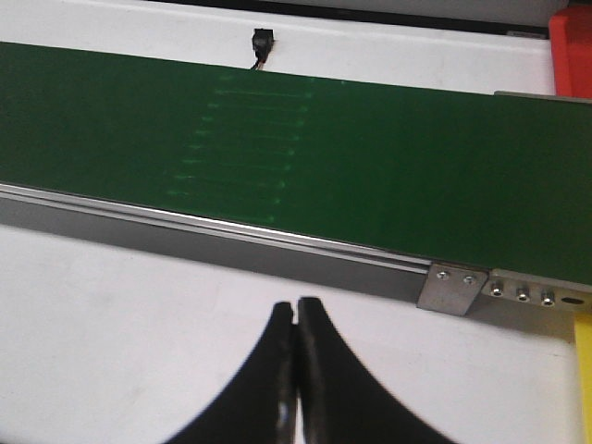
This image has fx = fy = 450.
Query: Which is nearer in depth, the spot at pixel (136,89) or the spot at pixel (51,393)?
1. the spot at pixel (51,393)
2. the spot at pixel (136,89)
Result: 1
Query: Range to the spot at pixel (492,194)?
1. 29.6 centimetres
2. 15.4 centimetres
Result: 1
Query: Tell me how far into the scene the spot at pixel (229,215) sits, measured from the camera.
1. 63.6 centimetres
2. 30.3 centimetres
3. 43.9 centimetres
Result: 2
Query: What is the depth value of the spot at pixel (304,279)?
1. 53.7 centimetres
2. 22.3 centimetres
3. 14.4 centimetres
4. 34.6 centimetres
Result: 4
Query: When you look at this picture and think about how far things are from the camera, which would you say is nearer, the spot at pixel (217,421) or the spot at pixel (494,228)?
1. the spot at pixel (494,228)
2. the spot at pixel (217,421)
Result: 2
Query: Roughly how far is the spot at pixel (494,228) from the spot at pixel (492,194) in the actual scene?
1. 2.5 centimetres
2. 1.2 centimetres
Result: 1
